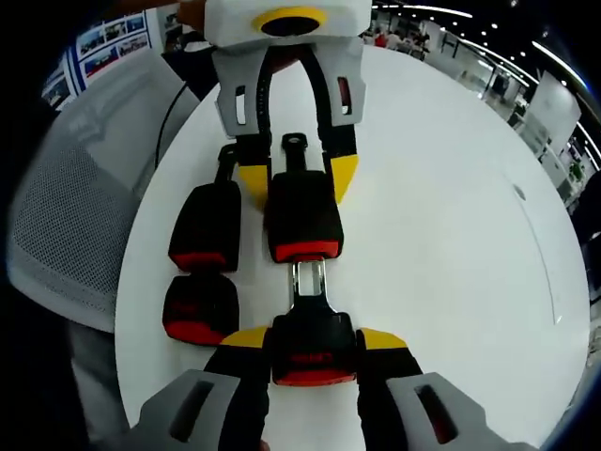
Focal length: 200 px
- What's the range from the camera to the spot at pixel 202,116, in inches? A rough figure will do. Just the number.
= 11
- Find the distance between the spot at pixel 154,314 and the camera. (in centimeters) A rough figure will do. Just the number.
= 13
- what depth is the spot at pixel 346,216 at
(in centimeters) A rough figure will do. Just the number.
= 18
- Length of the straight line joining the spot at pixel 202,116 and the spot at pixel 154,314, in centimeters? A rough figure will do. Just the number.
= 32
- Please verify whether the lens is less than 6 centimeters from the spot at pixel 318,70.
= no
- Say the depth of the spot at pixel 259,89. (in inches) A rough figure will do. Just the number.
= 4
